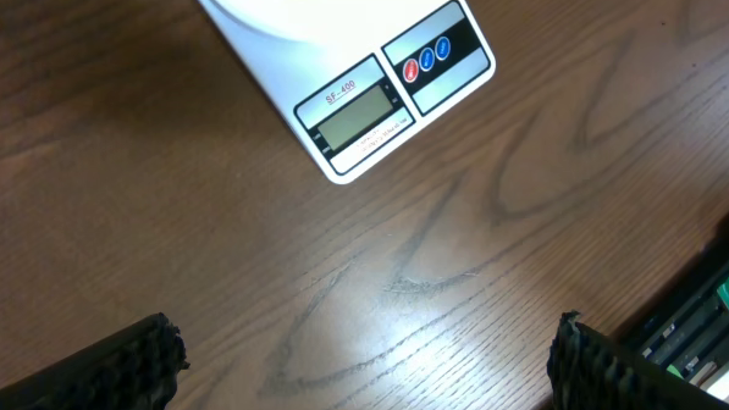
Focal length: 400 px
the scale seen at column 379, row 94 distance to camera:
27.0 cm
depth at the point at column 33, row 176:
24.8 cm
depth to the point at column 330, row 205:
28.5 cm
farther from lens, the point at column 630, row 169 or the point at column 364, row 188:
the point at column 630, row 169
